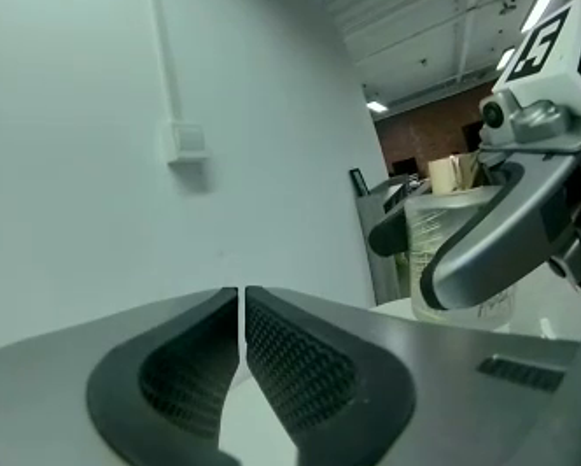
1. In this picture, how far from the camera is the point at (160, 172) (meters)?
Approximately 0.459m.
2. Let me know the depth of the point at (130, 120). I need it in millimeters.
The point at (130, 120) sits about 403mm away.
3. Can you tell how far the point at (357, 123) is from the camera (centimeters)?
Approximately 161.0cm.
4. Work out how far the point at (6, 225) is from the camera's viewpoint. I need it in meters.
0.242m, roughly.
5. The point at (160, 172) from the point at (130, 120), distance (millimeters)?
They're about 118mm apart.
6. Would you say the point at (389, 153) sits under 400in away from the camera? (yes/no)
Yes
